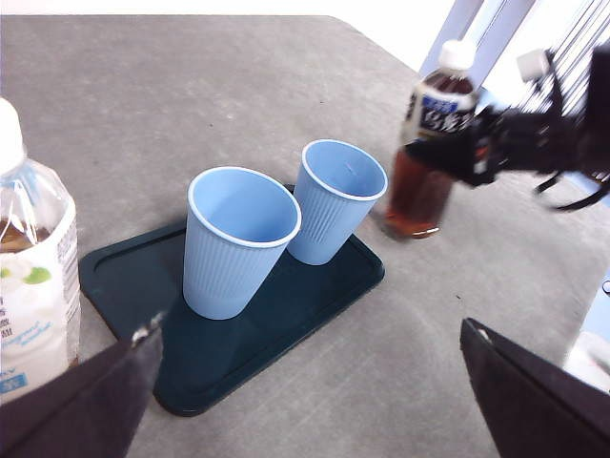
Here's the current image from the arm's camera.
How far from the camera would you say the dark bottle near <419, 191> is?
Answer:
49.6 centimetres.
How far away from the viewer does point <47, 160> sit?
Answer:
43.6 centimetres.
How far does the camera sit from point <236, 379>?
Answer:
33.9 centimetres.
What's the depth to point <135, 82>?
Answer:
58.8 centimetres.
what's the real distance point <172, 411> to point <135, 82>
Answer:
45.3 centimetres.
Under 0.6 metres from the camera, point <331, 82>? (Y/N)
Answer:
N.
